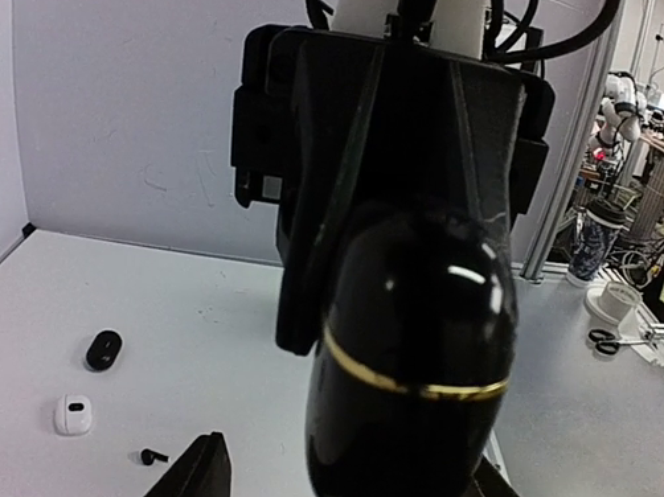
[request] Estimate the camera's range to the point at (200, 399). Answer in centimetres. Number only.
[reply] 52.7
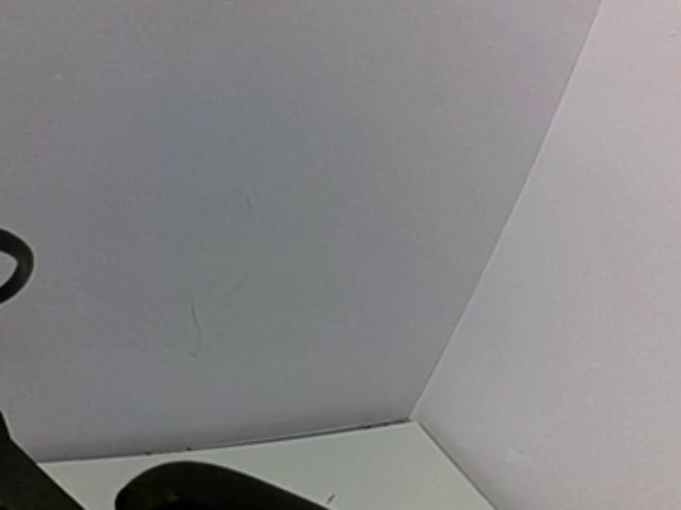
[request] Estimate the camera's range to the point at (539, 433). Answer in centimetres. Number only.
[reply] 67.4
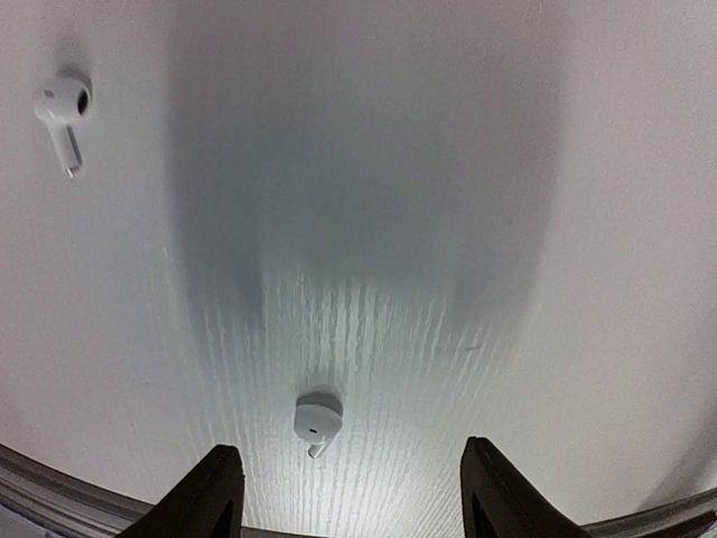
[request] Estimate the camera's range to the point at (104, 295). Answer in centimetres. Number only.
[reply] 12.0
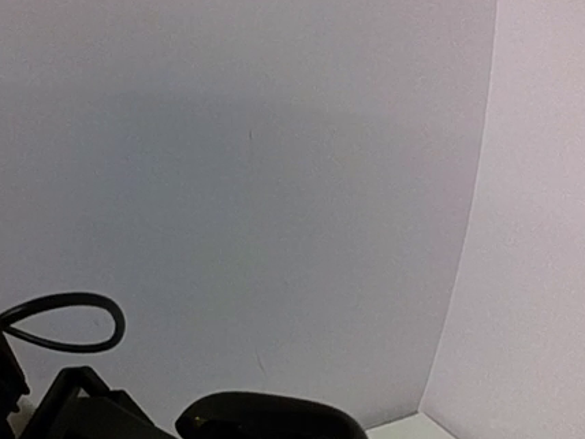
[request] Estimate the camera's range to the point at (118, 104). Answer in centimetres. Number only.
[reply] 43.0
